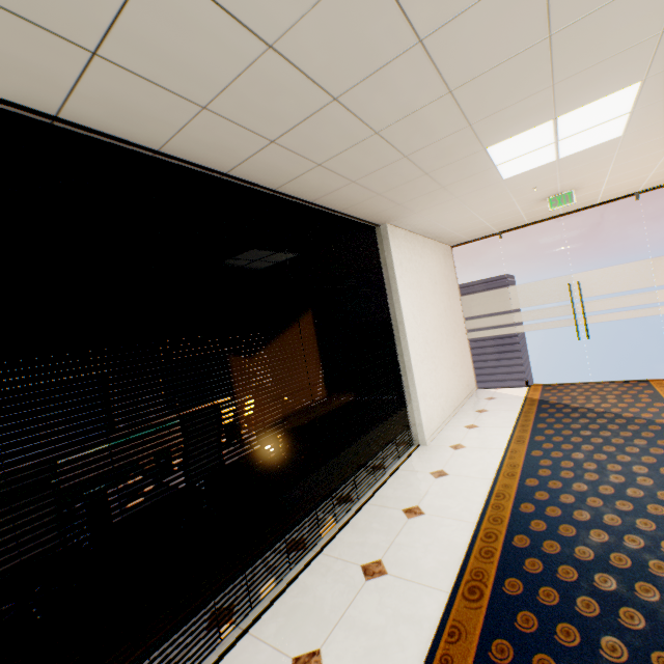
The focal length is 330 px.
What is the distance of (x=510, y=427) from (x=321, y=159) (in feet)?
13.5

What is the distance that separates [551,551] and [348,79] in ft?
10.3

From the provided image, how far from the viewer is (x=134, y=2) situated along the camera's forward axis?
1.18 metres

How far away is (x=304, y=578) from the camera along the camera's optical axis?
2408 mm

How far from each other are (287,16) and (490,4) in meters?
0.89

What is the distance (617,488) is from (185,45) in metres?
4.14

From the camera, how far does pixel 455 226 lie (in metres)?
5.29

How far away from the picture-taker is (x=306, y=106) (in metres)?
1.88

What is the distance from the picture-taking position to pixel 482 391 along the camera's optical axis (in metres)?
6.59

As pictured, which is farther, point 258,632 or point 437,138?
point 437,138

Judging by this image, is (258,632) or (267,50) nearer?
(267,50)

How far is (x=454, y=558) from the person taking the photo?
233cm

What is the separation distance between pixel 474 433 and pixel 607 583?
2.65 metres

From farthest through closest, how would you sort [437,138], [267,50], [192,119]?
[437,138], [192,119], [267,50]

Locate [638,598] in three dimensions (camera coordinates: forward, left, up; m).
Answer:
(1.80, -1.66, -1.44)

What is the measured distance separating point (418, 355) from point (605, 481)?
2.33 meters

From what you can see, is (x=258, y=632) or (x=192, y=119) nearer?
(x=192, y=119)

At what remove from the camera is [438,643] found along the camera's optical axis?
5.74 feet

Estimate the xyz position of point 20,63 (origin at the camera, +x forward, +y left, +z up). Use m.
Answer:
(1.33, 1.24, 1.07)

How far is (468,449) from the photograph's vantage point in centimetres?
405

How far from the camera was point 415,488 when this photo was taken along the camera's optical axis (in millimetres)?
3383

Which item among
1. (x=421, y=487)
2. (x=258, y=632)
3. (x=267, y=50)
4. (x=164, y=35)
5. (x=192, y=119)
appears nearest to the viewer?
(x=164, y=35)

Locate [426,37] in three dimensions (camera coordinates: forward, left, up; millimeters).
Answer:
(1559, -446, 1381)
